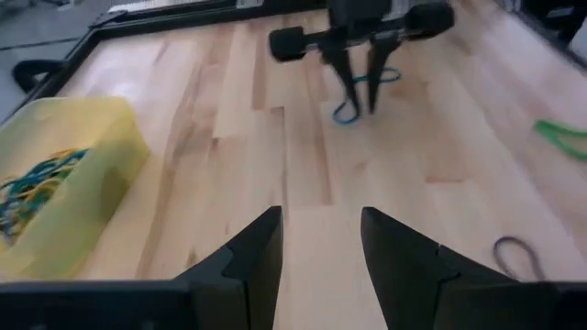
Estimate the distance between the fingertips and the yellow bin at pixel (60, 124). Report lengths in inches. Reply in plain English. About 15in.
